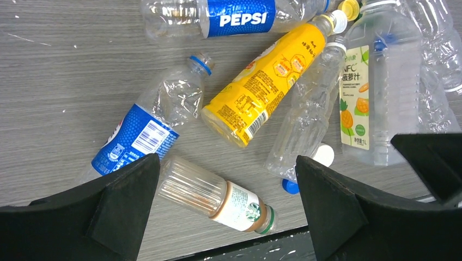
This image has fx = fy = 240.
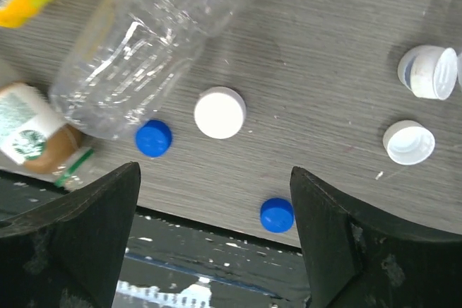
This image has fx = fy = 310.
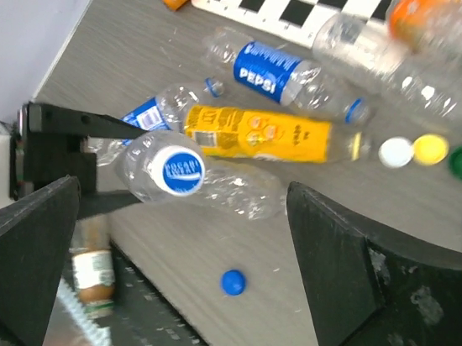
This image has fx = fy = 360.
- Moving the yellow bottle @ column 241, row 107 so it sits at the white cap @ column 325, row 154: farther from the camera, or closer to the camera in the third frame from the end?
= farther
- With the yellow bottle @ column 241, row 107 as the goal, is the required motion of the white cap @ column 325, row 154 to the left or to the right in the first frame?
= left
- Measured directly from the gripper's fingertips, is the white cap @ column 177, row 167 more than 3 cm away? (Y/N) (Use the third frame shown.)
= Y.
